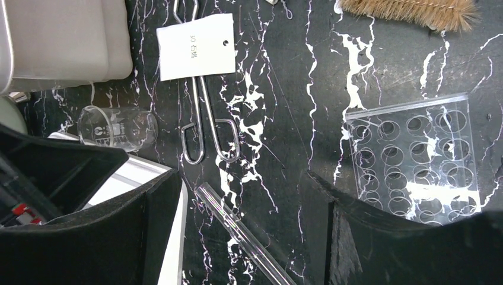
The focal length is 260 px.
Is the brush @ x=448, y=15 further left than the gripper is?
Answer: No.
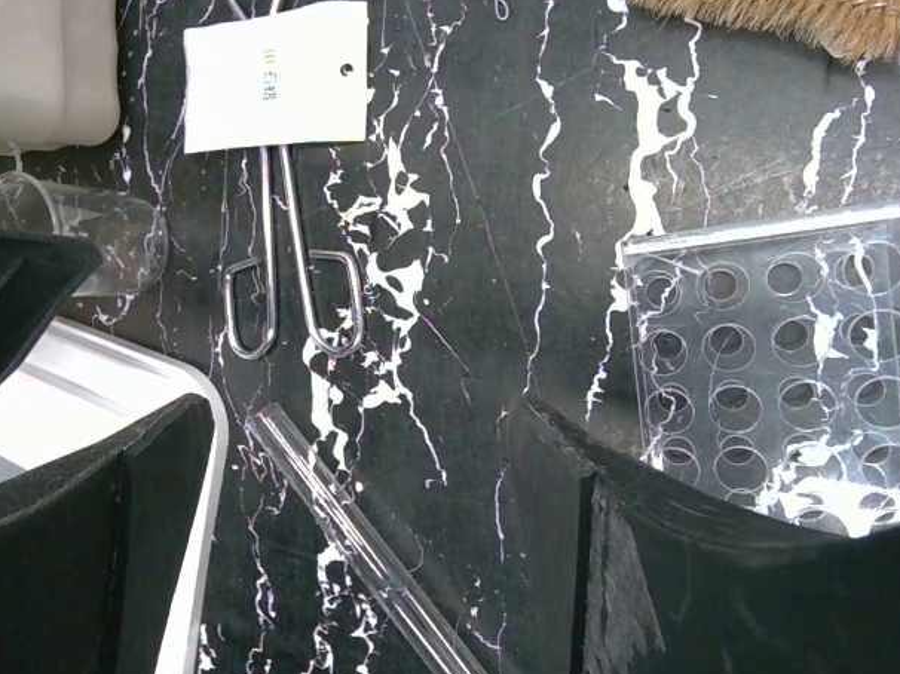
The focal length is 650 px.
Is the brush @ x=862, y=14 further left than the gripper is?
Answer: No.
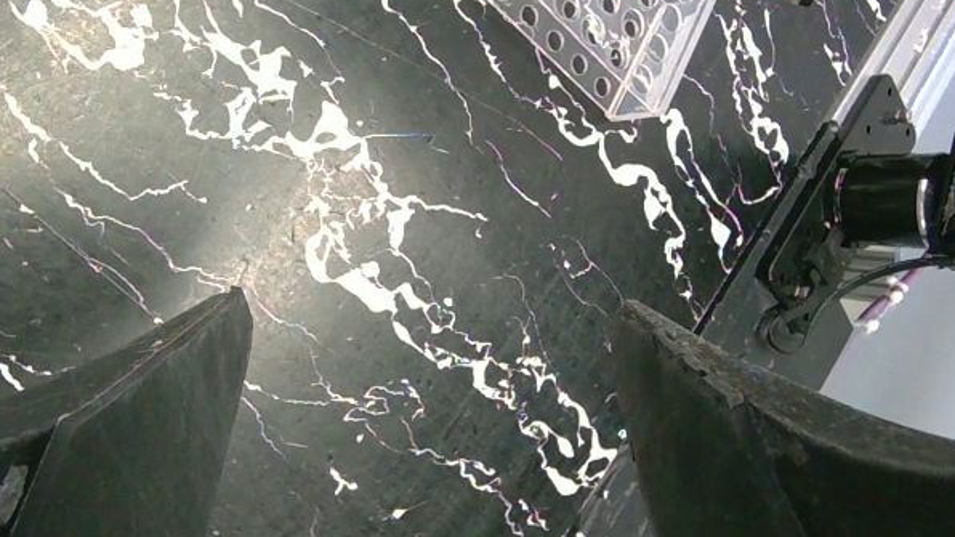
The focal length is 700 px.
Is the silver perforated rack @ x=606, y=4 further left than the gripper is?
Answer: No.
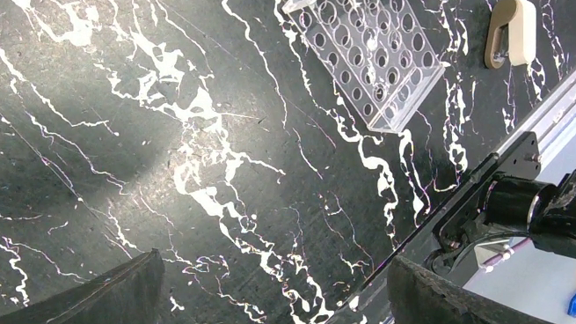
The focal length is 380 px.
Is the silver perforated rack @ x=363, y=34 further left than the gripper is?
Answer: No.
